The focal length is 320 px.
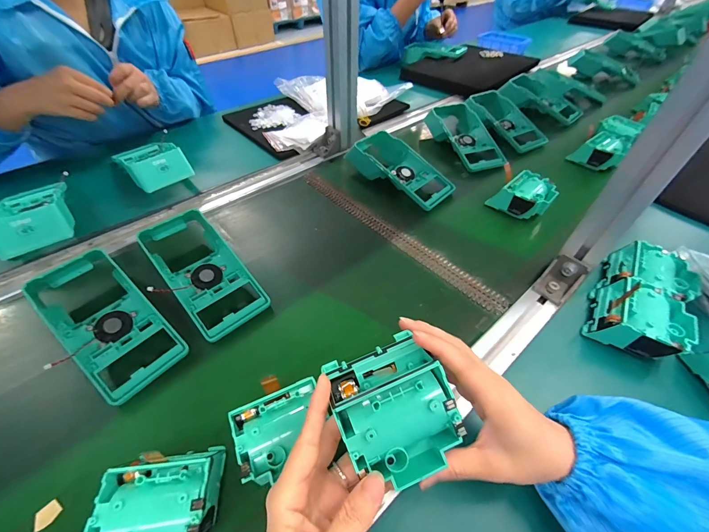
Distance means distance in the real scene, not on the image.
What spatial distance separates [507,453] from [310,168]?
0.521 meters

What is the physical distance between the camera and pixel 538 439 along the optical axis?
20.6 cm

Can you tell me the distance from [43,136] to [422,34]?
3.472 ft

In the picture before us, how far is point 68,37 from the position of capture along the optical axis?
1.807 feet

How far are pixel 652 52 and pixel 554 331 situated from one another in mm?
1331

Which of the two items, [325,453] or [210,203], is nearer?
[325,453]

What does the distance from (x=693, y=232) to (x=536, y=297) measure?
30.8 centimetres

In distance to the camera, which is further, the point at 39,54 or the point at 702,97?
the point at 39,54

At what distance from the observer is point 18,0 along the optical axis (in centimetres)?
49.4

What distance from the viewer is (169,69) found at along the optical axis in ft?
2.307

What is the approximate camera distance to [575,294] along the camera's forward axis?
1.287ft

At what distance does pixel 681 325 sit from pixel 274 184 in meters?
0.555

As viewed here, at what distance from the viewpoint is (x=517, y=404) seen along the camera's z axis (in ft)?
0.693

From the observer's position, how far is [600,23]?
4.600 ft

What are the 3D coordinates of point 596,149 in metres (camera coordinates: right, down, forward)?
(0.428, -0.207, 0.576)

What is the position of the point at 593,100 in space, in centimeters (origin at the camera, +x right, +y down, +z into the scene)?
(60.5, -42.1, 82.7)

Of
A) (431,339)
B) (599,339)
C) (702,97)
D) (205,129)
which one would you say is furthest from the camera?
(205,129)

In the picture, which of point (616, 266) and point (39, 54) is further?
point (39, 54)

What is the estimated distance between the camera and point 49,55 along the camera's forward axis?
1.784 feet

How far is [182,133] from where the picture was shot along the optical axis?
2.411ft

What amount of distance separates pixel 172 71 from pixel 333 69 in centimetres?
42.0

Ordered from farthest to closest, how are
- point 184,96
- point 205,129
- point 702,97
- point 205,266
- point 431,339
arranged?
point 205,129 > point 184,96 > point 205,266 > point 702,97 > point 431,339

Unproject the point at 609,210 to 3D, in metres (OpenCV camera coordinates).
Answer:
(0.263, -0.057, 0.335)
